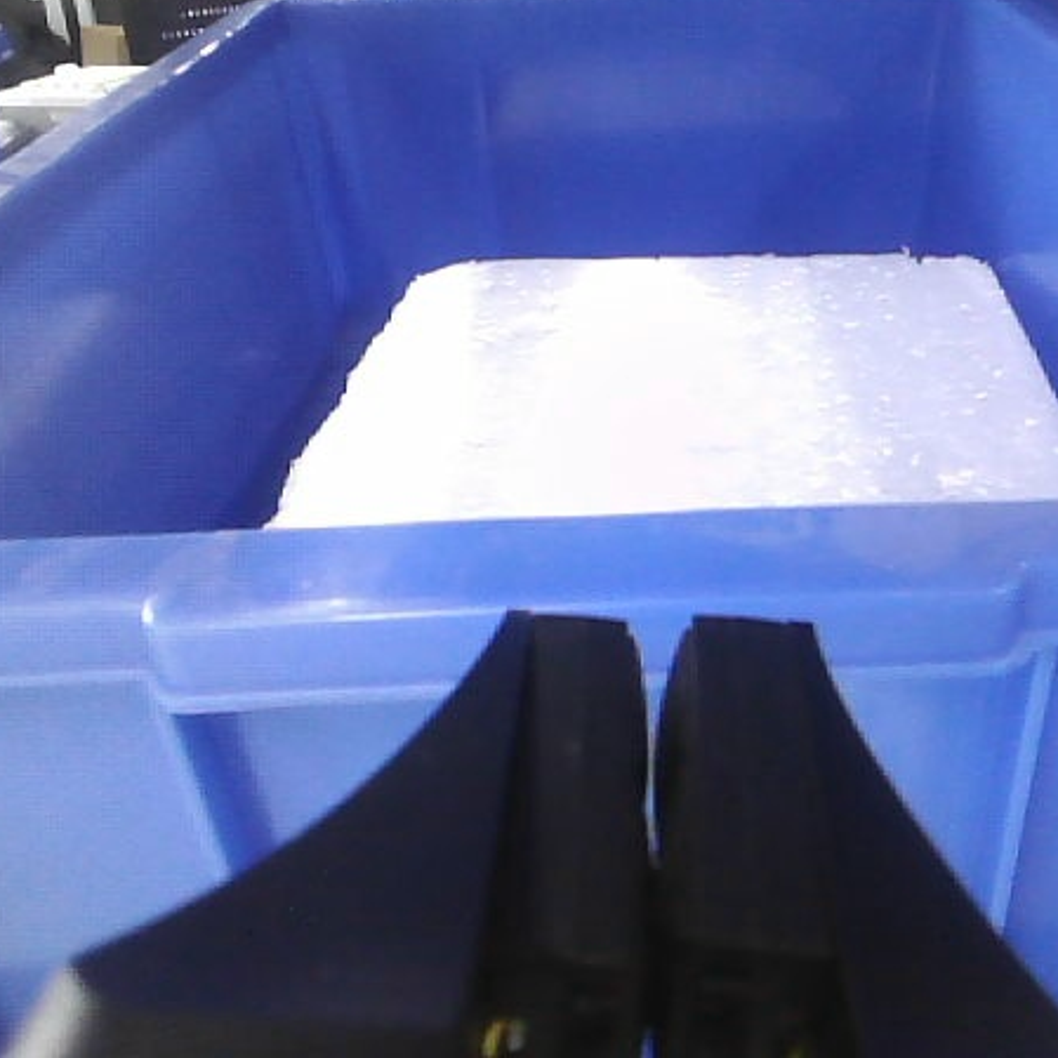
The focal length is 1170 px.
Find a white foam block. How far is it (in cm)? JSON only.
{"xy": [531, 387], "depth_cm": 40.8}
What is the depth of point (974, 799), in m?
0.204
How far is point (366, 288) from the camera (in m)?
0.626
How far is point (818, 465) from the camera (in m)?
0.354
